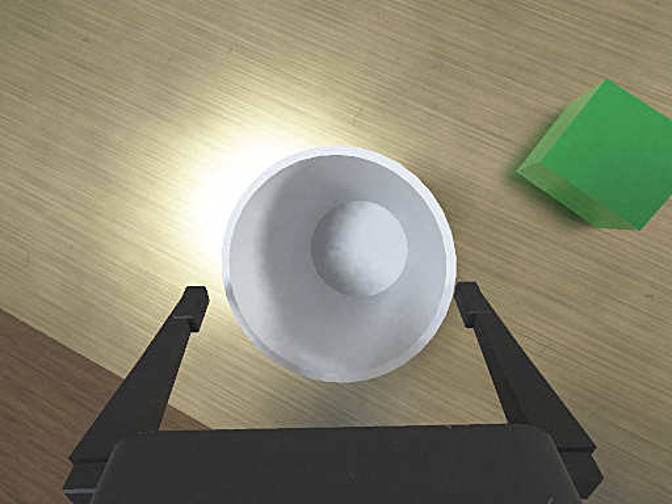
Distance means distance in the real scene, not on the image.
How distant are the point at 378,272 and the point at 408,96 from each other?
9.0 cm

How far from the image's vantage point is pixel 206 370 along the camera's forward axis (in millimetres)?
231

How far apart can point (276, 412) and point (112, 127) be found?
0.189 metres

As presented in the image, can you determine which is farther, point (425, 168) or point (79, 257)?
point (79, 257)

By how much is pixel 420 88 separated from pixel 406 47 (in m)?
0.021

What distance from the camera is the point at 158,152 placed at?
0.225m

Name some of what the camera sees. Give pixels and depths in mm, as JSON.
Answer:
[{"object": "block", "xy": [607, 159], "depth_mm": 154}, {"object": "cup", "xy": [337, 264], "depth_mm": 208}]

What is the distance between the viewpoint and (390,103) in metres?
0.200

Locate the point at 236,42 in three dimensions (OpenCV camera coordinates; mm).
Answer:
(-53, -112, 211)

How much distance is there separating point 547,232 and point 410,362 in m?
0.095

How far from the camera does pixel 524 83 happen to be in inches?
7.44

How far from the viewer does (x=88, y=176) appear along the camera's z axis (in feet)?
0.766

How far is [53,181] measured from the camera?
0.781 ft

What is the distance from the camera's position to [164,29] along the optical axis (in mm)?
218

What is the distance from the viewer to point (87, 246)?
0.780 feet

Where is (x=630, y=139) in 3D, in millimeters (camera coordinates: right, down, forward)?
(113, -43, 152)

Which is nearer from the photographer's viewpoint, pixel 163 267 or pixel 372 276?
pixel 372 276
